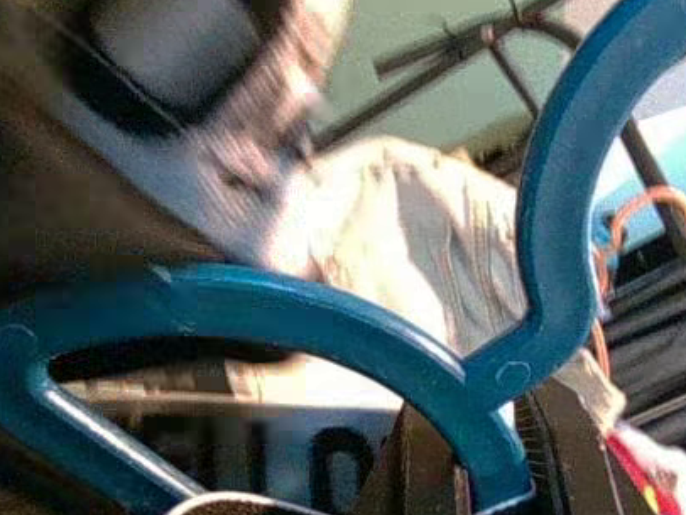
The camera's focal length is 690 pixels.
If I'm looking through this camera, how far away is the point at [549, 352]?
7.7 cm

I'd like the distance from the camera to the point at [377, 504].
7.3 cm

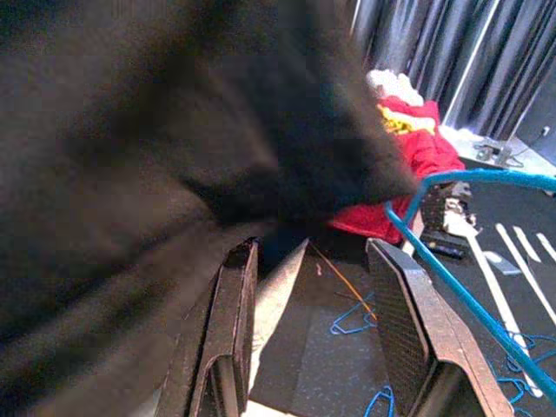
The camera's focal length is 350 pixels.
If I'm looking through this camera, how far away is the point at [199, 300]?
8.2 cm

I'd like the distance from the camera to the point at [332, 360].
87.7 cm

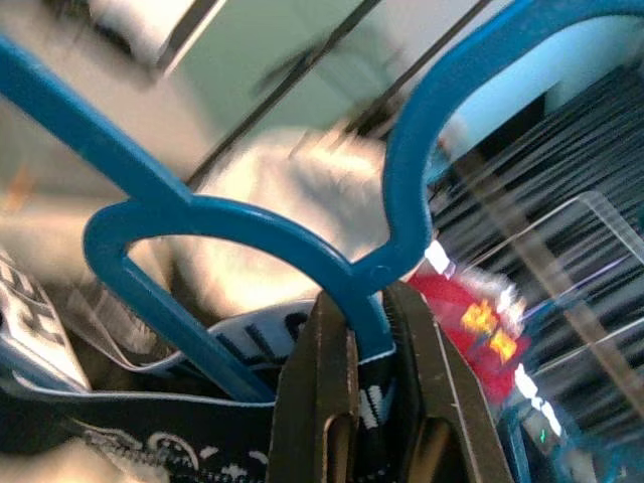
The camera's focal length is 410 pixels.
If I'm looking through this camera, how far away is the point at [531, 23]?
6.1 cm

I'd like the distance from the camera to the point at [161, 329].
10.0 cm

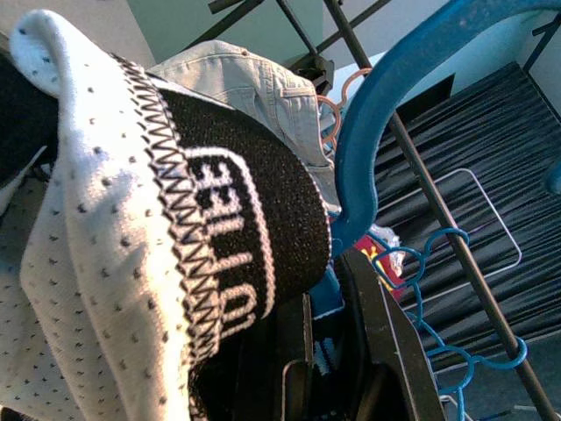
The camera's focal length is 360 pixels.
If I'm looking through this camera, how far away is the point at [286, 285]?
6.2 cm

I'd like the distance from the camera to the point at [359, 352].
6.5 cm

